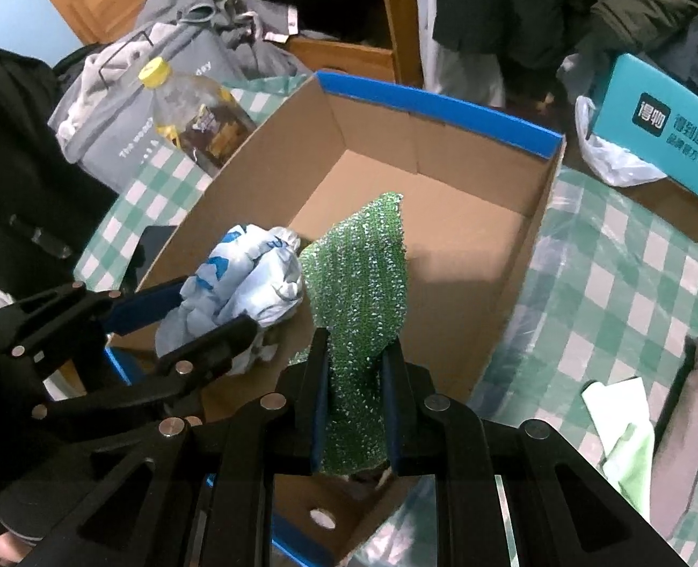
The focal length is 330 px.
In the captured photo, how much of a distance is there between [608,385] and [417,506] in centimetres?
19.1

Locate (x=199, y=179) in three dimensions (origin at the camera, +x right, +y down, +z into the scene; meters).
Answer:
(-0.211, -0.142, 0.415)

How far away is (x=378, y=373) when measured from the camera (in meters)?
0.105

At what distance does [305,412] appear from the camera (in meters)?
0.078

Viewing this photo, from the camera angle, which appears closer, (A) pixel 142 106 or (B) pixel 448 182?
(B) pixel 448 182

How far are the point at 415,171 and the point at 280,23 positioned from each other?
0.772 meters

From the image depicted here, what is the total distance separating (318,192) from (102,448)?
31.9cm

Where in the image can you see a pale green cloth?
(625,425)

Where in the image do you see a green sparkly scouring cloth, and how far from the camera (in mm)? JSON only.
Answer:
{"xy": [359, 285], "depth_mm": 119}

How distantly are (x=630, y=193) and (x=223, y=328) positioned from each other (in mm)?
575

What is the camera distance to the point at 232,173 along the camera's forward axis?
0.250m

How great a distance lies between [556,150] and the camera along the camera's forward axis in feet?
0.595

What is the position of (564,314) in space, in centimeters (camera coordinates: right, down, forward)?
(18.0, 3.0, 23.6)

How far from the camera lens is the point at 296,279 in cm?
16.4

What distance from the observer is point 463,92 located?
62.4cm

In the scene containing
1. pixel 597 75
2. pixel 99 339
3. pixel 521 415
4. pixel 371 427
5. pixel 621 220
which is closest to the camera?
pixel 371 427

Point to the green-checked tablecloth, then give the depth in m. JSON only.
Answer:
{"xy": [611, 285], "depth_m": 0.235}

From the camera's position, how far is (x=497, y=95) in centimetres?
63.6

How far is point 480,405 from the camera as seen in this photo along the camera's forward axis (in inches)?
9.04

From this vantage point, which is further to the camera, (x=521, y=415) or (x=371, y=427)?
(x=521, y=415)
